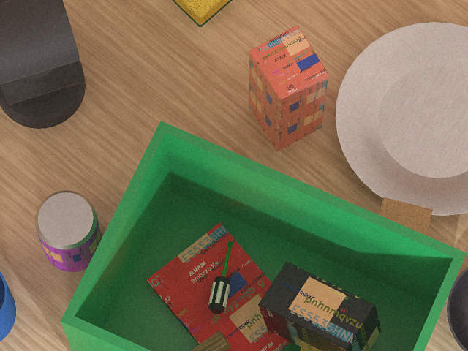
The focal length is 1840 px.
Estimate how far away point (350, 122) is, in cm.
233.0
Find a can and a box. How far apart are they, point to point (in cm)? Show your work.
Can: at (68, 229), depth ≈ 218.8 cm
Box: at (287, 88), depth ≈ 215.9 cm
Offset in the image plane ≈ 30.9 cm
Depth offset = 218.8 − 215.9 = 2.9 cm
Straight-line distance = √(offset in the image plane² + depth offset²) = √(30.9² + 2.9²) = 31.0 cm
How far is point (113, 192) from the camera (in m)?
2.318
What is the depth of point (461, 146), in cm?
233.3
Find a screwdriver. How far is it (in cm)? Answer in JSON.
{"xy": [221, 286], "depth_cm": 223.1}
